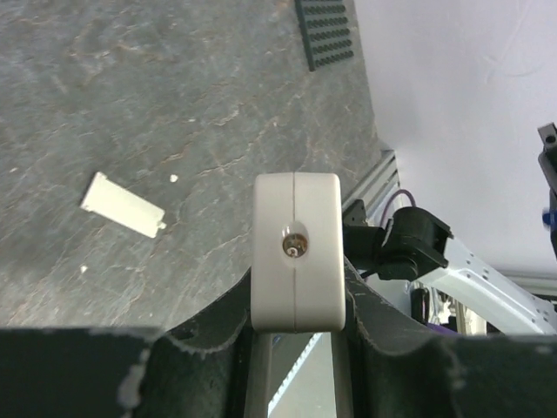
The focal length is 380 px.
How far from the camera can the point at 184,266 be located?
32.7 centimetres

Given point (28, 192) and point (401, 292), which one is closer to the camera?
point (28, 192)

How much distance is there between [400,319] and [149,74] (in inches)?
11.16

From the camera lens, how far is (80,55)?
10.09 inches

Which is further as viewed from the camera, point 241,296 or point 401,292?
point 401,292

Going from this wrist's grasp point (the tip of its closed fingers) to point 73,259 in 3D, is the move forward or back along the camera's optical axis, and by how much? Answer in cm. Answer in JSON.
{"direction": "forward", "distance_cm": 10.4}

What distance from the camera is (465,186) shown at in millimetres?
715

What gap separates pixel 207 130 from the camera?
348mm

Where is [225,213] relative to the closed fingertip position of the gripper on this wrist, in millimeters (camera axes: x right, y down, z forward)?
(-60, -15, 219)

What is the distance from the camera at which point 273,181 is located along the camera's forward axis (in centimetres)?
8.4

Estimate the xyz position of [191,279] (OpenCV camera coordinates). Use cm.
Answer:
(-7.5, 6.1, 33.3)

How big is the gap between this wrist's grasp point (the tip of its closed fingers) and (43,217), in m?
0.178

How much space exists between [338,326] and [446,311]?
102.3cm

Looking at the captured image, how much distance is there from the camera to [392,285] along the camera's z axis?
2.477ft

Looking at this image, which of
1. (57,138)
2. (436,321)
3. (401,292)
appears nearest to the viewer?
(57,138)

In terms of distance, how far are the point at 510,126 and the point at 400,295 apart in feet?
1.303

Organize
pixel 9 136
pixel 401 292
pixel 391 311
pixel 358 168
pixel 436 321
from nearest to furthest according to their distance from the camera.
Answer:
pixel 391 311 → pixel 9 136 → pixel 358 168 → pixel 401 292 → pixel 436 321

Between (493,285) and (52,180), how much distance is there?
0.476 m

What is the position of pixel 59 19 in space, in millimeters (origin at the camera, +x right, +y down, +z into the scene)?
(-138, -120, 246)

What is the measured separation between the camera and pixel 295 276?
0.076 metres

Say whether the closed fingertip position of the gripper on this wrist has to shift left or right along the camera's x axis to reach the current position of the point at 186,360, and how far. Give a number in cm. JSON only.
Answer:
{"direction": "left", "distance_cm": 2.0}

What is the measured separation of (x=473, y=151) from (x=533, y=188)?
128mm

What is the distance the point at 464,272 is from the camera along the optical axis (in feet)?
1.471

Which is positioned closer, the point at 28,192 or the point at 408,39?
the point at 28,192

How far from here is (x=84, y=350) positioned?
0.035 m

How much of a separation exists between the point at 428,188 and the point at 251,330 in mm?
756

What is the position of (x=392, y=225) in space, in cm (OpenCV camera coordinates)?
(14.8, 2.2, 47.3)
